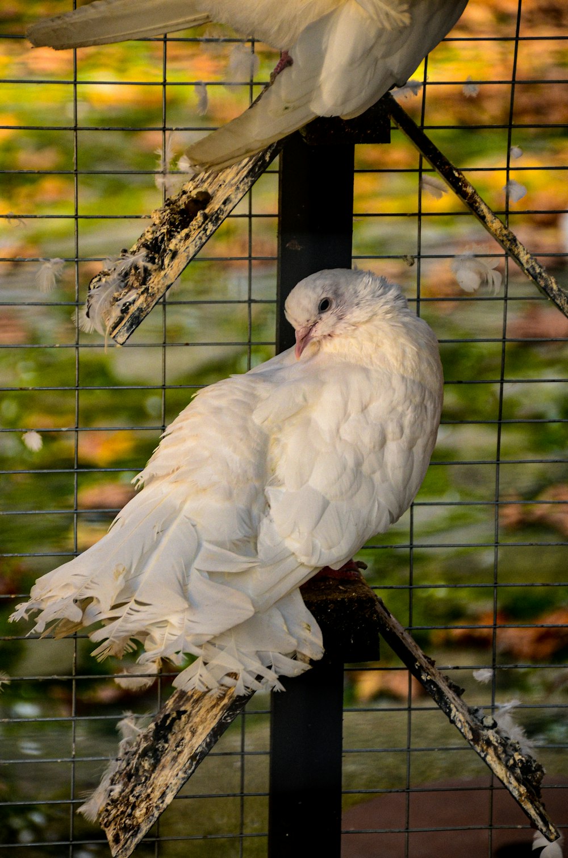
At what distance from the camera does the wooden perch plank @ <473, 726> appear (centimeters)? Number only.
79.1

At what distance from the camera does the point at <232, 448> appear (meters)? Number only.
0.776

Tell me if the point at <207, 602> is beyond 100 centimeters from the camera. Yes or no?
no

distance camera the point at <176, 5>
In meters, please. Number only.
0.745

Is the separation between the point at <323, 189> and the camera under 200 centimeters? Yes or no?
yes

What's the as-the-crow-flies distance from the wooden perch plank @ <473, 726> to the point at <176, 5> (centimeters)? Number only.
46.5

